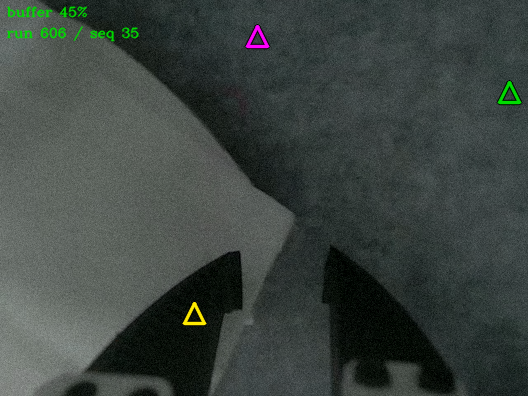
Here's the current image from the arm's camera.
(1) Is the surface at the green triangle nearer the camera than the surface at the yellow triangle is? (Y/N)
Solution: N.
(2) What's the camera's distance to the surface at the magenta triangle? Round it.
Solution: About 5 inches.
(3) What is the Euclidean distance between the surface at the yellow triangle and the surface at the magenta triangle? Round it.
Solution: About 4 inches.
